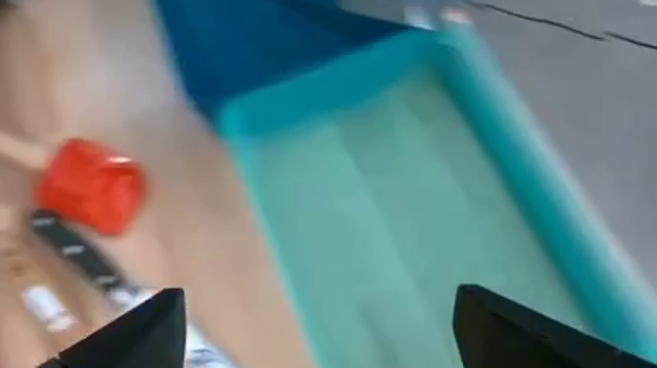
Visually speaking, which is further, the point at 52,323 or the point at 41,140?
the point at 41,140

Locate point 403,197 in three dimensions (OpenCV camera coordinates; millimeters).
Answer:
(55, 11, 403)

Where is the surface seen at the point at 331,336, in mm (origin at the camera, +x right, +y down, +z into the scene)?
(2, 106, 361)

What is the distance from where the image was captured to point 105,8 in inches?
19.09

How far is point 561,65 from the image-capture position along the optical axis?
145.3 cm

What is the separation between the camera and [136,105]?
441mm

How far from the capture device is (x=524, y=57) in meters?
1.46

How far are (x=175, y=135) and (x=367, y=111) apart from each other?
0.517ft

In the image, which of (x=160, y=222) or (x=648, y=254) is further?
(x=648, y=254)

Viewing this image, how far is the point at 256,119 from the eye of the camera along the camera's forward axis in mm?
391

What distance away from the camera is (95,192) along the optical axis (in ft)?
1.29

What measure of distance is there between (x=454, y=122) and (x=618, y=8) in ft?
4.47

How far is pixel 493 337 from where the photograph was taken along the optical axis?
9.2 centimetres

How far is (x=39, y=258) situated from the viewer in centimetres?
38.4

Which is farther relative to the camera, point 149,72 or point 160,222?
point 149,72

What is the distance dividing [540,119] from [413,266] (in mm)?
1131

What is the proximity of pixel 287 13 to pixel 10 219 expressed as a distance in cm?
29.2

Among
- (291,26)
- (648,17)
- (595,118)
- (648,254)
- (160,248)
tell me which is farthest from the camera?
(648,17)

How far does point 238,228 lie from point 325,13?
0.21 metres

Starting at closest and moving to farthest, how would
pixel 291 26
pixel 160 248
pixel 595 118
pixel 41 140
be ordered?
pixel 160 248 → pixel 41 140 → pixel 291 26 → pixel 595 118

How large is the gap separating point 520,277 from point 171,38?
1.037ft

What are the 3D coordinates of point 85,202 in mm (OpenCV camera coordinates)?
(-187, 14, 390)

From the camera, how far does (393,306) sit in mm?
370
